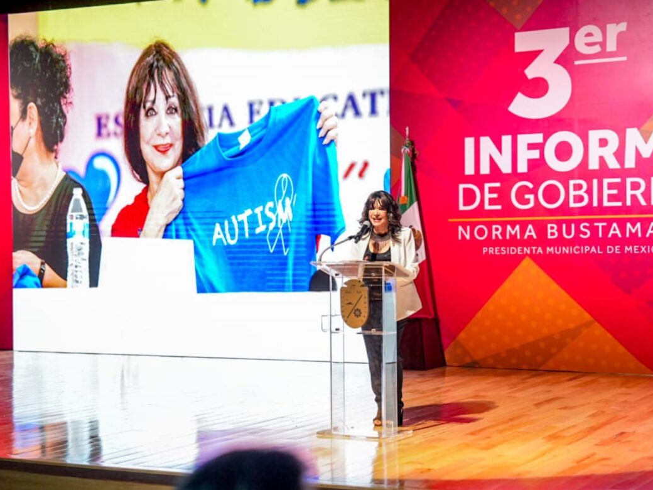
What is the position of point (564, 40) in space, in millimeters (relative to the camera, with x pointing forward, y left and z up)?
(8337, -1935, 1664)

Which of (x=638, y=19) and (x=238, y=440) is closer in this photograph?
(x=238, y=440)

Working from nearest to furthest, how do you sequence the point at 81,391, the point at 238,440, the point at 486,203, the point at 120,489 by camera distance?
the point at 120,489 → the point at 238,440 → the point at 81,391 → the point at 486,203

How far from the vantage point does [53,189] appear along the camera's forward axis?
10.1m

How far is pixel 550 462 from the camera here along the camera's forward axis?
4.86 meters

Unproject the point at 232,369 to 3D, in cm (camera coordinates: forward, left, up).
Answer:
(872, 80, -106)

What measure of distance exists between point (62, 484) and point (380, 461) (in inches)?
58.3

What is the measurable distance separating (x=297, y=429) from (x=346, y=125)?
154 inches

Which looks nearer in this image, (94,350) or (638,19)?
(638,19)

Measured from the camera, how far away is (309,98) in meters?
9.19

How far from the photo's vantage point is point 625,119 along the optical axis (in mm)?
8167

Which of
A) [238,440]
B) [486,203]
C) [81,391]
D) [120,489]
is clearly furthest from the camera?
[486,203]

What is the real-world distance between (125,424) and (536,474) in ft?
8.10

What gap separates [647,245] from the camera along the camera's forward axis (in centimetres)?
811

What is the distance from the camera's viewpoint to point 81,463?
15.5 ft

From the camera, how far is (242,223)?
31.0ft

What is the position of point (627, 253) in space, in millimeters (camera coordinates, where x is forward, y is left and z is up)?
(8174, -2403, -68)

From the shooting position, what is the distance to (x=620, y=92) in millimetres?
8182

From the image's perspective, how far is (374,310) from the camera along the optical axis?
5.36 m

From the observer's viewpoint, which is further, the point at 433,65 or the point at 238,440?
the point at 433,65

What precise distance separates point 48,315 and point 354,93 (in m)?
3.80

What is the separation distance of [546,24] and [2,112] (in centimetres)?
545

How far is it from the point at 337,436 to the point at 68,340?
531 centimetres
